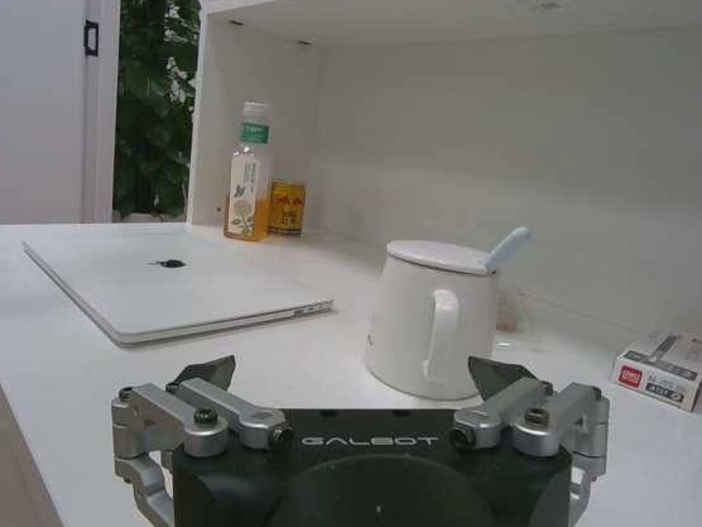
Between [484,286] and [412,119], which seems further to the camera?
[412,119]

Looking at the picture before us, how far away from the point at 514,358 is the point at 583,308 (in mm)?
208

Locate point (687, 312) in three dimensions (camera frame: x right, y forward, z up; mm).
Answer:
(336, 506, -49)

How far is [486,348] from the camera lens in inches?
13.39

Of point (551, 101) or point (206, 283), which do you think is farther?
point (551, 101)

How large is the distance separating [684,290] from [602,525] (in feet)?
1.185

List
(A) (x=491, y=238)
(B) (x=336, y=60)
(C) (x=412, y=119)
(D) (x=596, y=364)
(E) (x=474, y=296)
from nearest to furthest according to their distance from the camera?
(E) (x=474, y=296), (D) (x=596, y=364), (A) (x=491, y=238), (C) (x=412, y=119), (B) (x=336, y=60)

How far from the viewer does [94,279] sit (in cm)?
42.6

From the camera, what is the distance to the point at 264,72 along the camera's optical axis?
782 mm

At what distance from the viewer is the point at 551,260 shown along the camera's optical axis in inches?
23.62

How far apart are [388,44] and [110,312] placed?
1.925 feet

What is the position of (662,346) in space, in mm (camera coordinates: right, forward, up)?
(267, 435, -71)

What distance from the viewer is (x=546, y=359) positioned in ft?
1.394

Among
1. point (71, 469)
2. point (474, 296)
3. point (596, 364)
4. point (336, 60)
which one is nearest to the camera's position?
point (71, 469)

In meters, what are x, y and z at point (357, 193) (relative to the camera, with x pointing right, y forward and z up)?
(0.012, 0.819, 0.115)

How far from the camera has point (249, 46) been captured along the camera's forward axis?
0.752m

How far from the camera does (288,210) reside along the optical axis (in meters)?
0.748

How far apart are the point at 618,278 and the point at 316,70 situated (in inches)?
22.91

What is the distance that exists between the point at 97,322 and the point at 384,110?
0.553 metres

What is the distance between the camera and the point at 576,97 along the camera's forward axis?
0.566 meters

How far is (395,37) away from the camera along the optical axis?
27.39 inches

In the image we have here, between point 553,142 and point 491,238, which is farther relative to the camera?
point 491,238

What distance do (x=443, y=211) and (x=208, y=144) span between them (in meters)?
0.369
